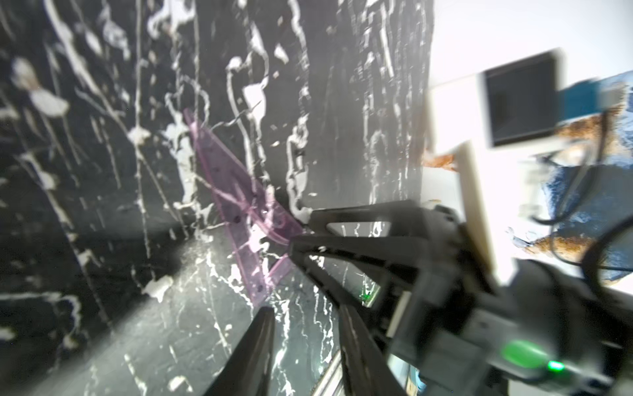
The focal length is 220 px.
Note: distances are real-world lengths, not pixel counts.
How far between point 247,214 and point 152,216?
48 mm

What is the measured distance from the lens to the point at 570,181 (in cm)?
37.6

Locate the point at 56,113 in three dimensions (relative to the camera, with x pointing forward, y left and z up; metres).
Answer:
(0.068, 0.078, 0.023)

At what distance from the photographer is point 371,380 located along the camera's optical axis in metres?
0.061

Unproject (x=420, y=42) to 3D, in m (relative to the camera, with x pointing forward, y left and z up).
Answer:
(0.352, -0.179, 0.226)

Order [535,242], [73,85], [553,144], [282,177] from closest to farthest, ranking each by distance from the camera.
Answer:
[73,85]
[553,144]
[282,177]
[535,242]

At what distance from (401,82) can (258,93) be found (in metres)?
0.251

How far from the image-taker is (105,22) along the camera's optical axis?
0.074 meters

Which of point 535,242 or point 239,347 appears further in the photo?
point 535,242

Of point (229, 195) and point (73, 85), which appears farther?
point (229, 195)

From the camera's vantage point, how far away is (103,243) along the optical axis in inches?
3.20

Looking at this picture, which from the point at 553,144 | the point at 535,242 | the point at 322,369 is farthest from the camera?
the point at 535,242

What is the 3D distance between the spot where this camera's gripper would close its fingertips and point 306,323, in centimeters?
11.4

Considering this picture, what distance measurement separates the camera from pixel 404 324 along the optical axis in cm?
11.5

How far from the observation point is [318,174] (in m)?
0.180

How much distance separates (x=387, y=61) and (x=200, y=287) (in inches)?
11.07

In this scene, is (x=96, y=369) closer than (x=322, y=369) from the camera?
Yes

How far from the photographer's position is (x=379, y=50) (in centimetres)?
23.8

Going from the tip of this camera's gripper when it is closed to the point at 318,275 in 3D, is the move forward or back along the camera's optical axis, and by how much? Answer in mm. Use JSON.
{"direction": "forward", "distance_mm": 49}

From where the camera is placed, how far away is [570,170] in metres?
0.373

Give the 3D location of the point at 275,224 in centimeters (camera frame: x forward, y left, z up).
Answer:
(14.9, 2.3, -1.9)

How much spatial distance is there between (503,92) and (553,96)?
0.017 meters

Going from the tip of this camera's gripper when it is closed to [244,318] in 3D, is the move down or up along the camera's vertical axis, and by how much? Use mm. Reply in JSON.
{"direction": "down", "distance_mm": 22}

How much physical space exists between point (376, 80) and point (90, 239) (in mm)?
259

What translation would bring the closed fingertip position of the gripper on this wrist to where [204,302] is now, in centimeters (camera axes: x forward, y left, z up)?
(2.1, 5.5, -0.3)

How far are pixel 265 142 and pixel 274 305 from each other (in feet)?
0.351

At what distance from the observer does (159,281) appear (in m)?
0.097
